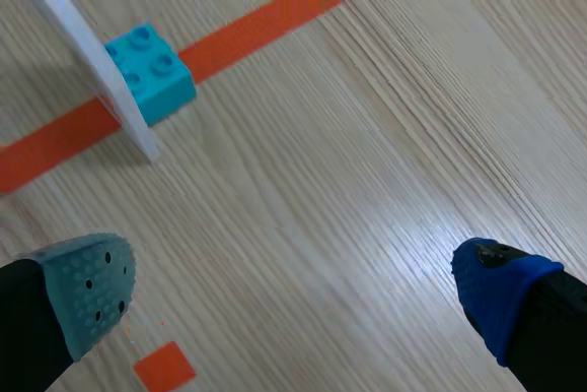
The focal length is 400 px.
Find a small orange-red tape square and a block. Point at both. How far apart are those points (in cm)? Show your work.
Small orange-red tape square: pixel (165, 370), depth ≈ 18.2 cm
Block: pixel (158, 80), depth ≈ 18.4 cm
Offset in the image plane ≈ 13.4 cm
Depth offset = 18.4 − 18.2 = 0.2 cm
Straight-line distance = √(offset in the image plane² + depth offset²) = √(13.4² + 0.2²) = 13.4 cm
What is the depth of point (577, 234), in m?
0.220
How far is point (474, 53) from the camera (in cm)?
23.3
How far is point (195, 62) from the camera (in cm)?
21.0
